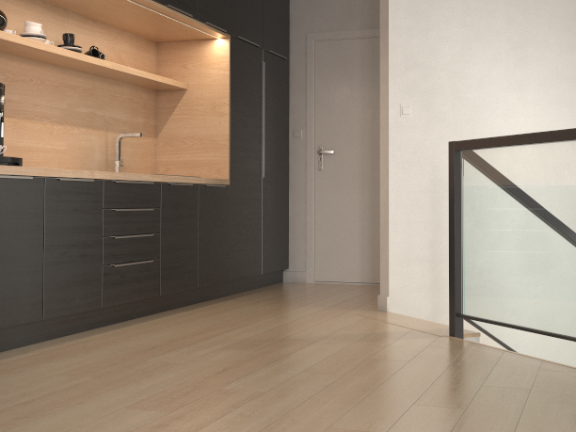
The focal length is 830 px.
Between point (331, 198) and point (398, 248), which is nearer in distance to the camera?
point (398, 248)

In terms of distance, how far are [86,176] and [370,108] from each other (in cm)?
314

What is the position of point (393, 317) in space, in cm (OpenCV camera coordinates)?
(63, 60, 498)

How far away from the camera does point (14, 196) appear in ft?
12.7

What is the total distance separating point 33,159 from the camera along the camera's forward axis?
4910mm

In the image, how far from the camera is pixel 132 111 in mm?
5904

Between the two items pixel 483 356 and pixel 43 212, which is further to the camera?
pixel 43 212

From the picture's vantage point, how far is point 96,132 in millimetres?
5499

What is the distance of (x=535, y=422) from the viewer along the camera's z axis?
2.63 meters

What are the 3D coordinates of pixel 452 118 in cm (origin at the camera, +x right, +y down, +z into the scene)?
(108, -64, 542)

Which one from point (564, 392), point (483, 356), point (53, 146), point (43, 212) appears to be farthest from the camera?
point (53, 146)

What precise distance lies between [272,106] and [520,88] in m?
2.07

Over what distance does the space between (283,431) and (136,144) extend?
3.77 metres

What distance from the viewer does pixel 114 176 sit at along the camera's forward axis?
15.2 feet

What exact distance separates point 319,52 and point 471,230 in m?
3.30

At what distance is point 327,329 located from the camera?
4.52 meters

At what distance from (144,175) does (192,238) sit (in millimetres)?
726

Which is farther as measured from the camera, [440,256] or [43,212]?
[440,256]

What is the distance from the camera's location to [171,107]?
6182 mm

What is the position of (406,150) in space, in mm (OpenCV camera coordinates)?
(752, -420, 5274)

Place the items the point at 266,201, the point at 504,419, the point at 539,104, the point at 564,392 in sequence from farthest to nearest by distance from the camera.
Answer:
the point at 266,201 > the point at 539,104 > the point at 564,392 > the point at 504,419

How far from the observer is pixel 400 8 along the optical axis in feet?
17.2

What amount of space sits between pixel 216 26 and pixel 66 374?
3106 mm
